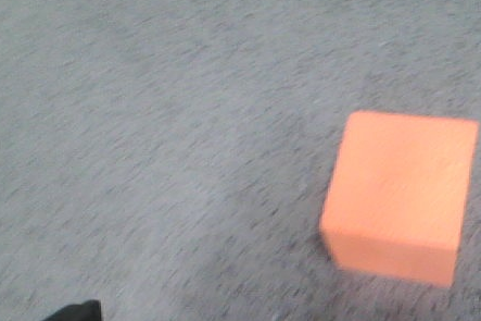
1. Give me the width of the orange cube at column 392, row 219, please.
~5.8 cm
